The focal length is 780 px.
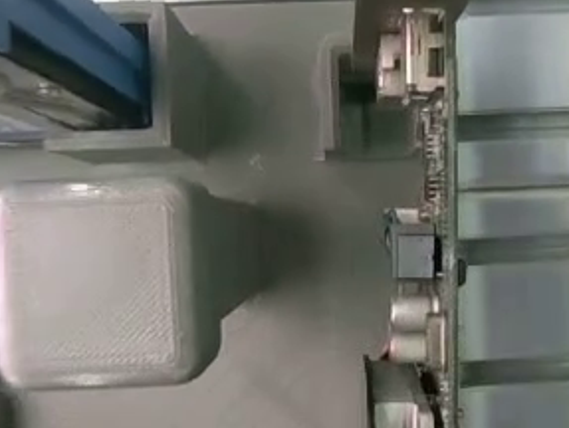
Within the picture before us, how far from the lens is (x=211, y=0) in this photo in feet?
0.830

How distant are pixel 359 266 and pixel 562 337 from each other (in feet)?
0.231

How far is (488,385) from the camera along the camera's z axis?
24.7cm

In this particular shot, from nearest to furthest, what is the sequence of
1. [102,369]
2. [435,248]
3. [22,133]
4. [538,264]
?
[102,369], [435,248], [22,133], [538,264]

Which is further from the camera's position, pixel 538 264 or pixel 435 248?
pixel 538 264

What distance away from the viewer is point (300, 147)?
9.79 inches

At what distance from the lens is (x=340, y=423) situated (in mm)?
246

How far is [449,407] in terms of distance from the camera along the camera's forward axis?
126 millimetres

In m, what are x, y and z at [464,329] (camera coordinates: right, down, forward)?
(0.059, 0.038, 0.248)

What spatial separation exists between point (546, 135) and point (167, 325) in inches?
6.93

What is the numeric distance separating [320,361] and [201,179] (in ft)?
0.225

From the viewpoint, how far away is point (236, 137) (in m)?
0.250

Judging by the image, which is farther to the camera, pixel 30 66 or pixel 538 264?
pixel 538 264

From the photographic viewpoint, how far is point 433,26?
0.445 feet

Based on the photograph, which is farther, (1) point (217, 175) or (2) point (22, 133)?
(1) point (217, 175)

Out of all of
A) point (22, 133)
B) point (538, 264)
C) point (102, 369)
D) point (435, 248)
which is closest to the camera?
point (102, 369)

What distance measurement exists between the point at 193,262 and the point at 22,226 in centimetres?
2.3

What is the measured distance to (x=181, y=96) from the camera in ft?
0.732

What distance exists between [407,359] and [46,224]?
0.071m

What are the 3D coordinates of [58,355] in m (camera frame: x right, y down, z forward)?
(-0.030, 0.019, 0.109)

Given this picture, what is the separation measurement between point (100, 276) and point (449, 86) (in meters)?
0.066

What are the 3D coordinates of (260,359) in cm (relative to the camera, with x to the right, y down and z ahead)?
(-0.7, 4.6, 24.8)

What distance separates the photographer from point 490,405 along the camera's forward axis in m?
0.247
